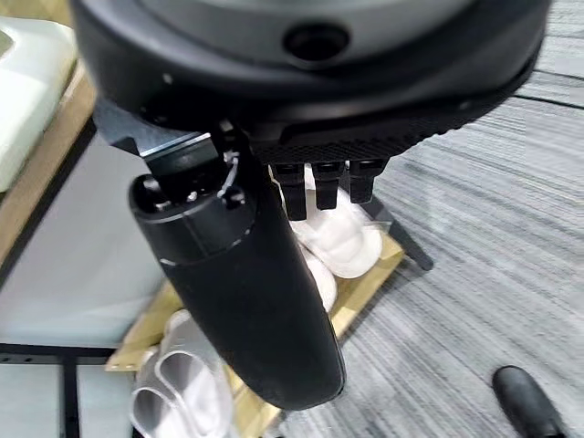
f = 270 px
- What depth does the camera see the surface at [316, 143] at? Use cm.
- ~6.2 centimeters
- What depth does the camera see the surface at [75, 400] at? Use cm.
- ~45.4 centimeters
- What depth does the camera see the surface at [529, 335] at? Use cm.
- ~49.5 centimeters
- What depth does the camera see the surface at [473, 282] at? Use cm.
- ~56.6 centimeters
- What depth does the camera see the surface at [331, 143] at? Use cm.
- ~6.3 centimeters
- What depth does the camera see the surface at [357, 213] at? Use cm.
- ~39.5 centimeters
